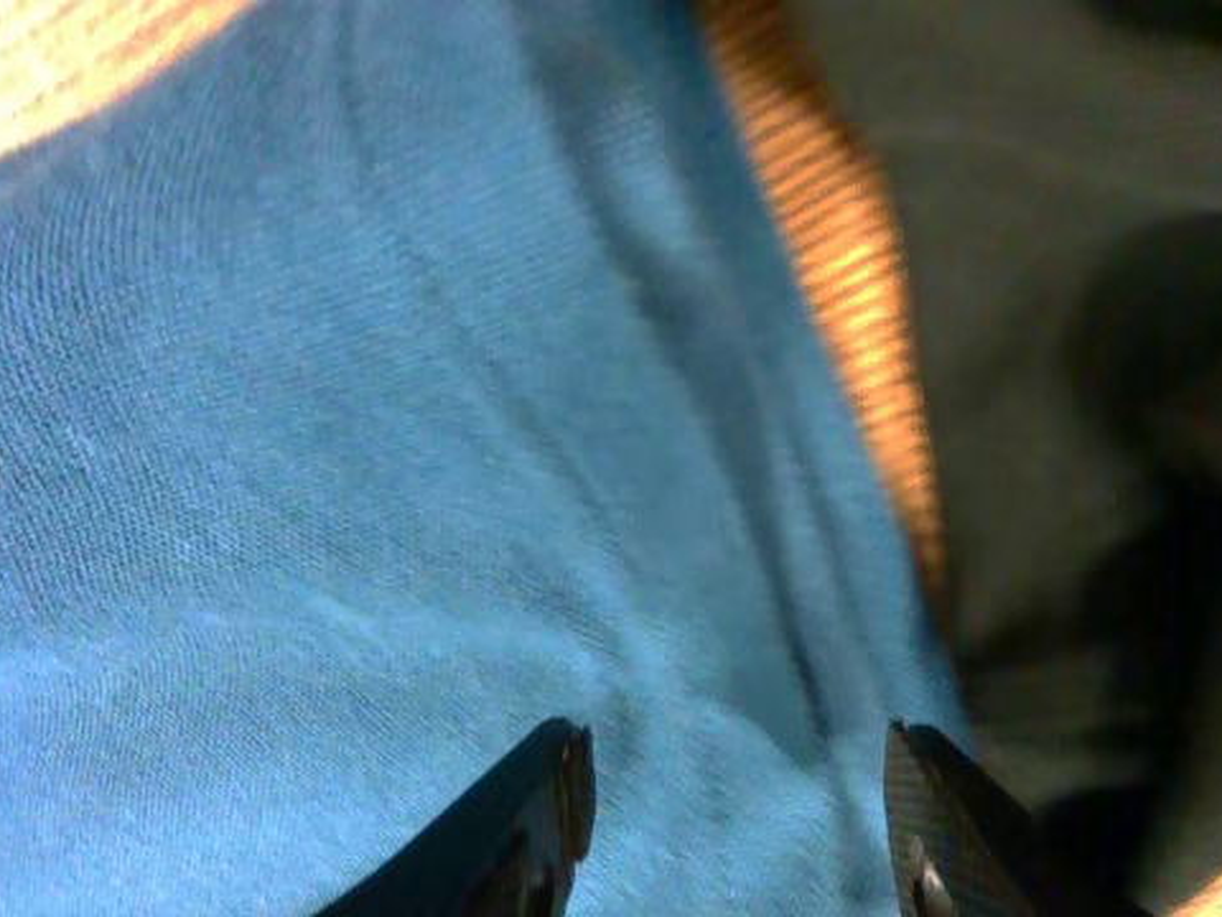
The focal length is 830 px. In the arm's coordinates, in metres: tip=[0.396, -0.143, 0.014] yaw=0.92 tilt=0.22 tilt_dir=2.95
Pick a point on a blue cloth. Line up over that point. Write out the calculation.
Blue cloth: at (403, 482)
Spot straight below the gripper: (752, 676)
Offset right in the picture ≈ -0.048 m
Offset up in the picture ≈ 0.026 m
Picture right, in the arm's axes = (cos(yaw), sin(yaw)) = (cos(0.92), sin(0.92)) = (0.606, 0.796)
Picture up, in the arm's axes = (-sin(yaw), cos(yaw)) = (-0.796, 0.606)
Move = offset right × picture right + offset up × picture up = -0.048 × (0.606, 0.796) + 0.026 × (-0.796, 0.606) = (-0.050, -0.022) m
Target = tip + move = (0.396, -0.143) + (-0.050, -0.022) = (0.346, -0.165) m
Length of the move = √((-0.050)² + (-0.022)²) = 0.055 m
Lined up before the move (within 0.02 m)? 0.055 ≥ 0.02, so no
